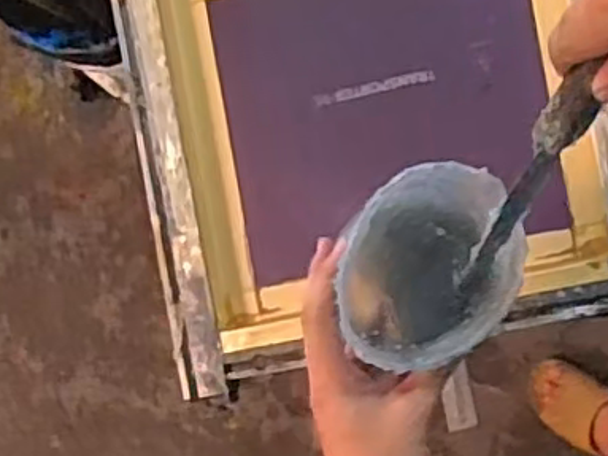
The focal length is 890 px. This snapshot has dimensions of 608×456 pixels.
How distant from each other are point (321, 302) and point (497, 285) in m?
0.106

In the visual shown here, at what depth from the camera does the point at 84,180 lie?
1.554m

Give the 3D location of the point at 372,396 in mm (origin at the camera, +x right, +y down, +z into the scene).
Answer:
(40, 96, 501)

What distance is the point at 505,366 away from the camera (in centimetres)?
132.4

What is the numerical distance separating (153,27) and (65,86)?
0.863 metres

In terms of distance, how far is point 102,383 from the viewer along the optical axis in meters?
1.480

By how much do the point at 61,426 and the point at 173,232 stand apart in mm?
881

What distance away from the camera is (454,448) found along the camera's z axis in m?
1.316

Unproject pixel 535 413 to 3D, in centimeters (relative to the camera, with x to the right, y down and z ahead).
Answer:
(34.8, 27.9, 128.7)

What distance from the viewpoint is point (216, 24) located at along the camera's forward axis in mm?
737

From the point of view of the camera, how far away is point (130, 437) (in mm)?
1477

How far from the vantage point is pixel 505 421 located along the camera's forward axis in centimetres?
131.2

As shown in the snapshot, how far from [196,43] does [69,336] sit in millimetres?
880

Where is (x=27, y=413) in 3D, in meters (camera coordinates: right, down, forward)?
(-0.440, 0.305, 1.527)

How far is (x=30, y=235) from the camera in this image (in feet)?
5.088

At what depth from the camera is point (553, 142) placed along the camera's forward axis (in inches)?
14.77

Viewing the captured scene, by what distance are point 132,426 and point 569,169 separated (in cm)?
102.2
